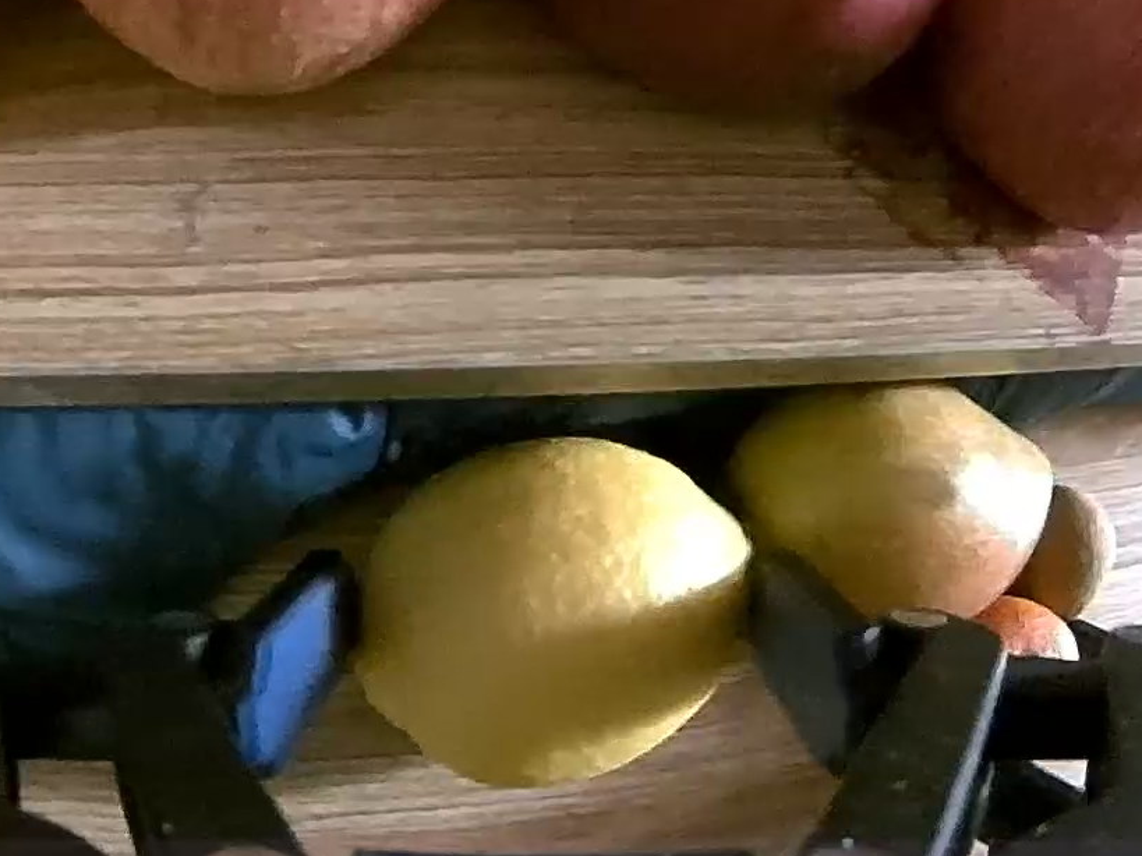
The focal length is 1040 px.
Prompt: Would the left-right distance between the pear @ (893,491) and the yellow lemon @ (551,604) start shrinking if the pear @ (893,491) rolled toward the right of the picture?
Response: no

Prompt: To shift a zoomed-in viewing window from the pear @ (893,491) over to the yellow lemon @ (551,604), would the window move left or right?
Response: left

